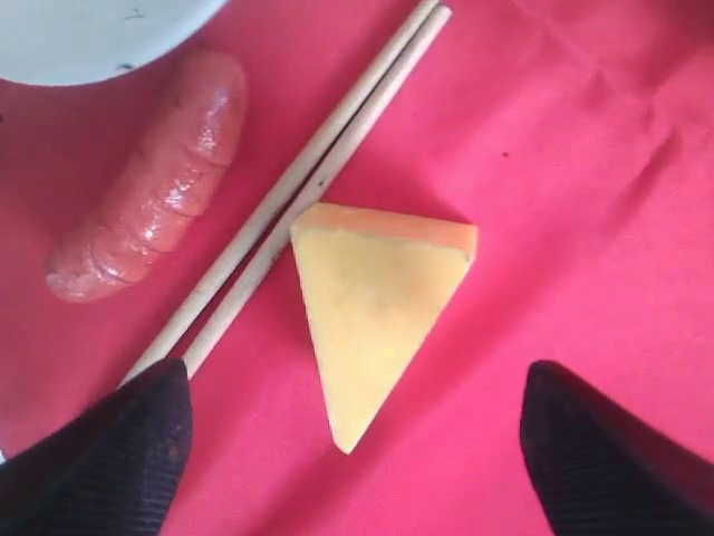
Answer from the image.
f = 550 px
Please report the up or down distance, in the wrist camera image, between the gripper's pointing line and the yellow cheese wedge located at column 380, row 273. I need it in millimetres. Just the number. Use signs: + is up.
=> +14
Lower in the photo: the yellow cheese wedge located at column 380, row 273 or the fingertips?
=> the fingertips
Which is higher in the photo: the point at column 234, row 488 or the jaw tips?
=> the jaw tips
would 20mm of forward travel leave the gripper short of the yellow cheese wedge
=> yes
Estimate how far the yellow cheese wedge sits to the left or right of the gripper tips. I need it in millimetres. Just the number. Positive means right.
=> +8
